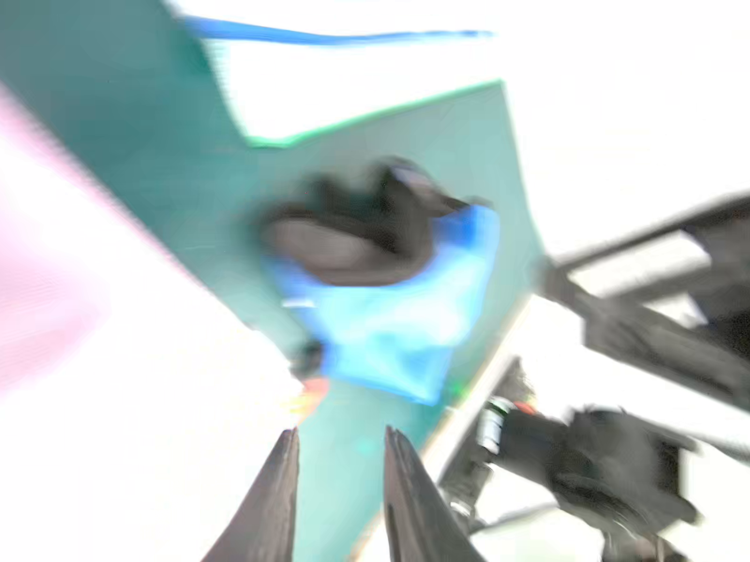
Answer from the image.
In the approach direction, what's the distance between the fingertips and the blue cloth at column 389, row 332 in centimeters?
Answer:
roughly 10.2 cm
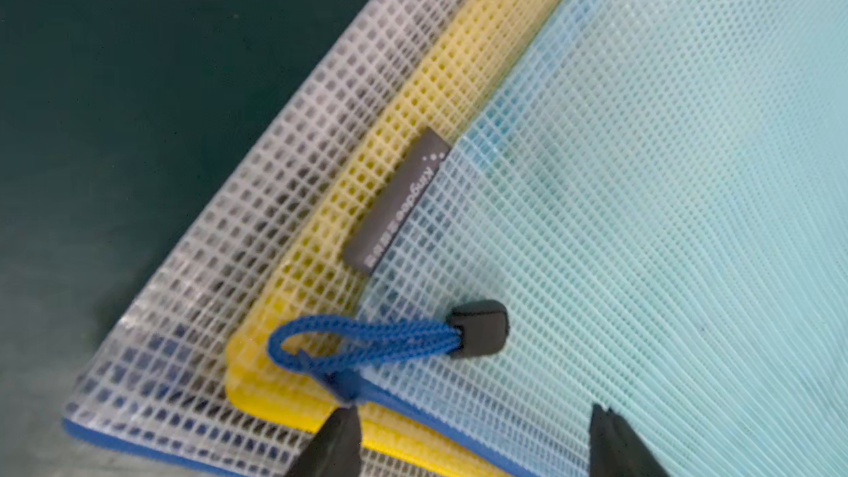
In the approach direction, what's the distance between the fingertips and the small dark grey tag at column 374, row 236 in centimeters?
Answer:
roughly 2.5 cm
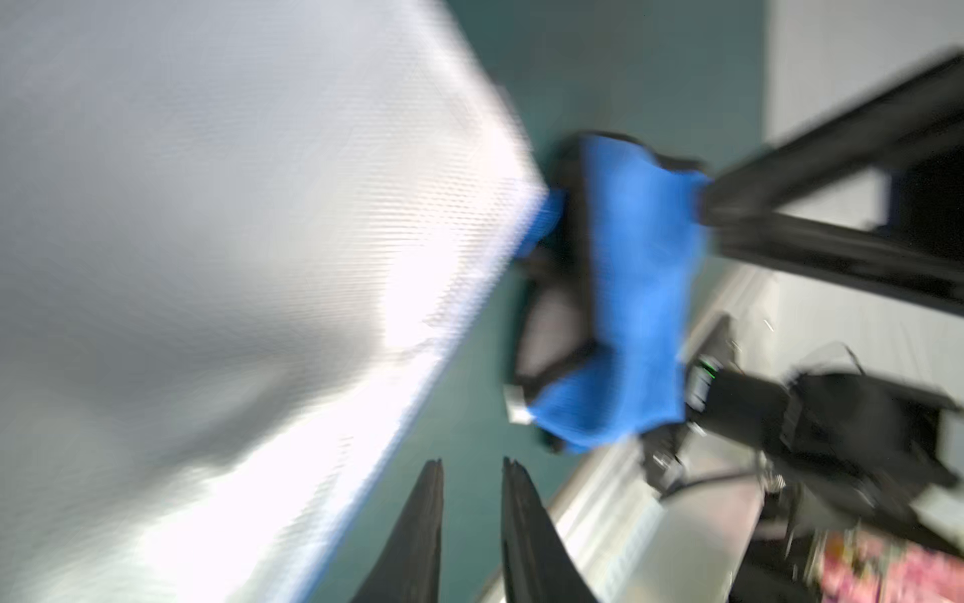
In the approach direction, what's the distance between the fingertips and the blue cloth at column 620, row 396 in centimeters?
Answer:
roughly 6.7 cm
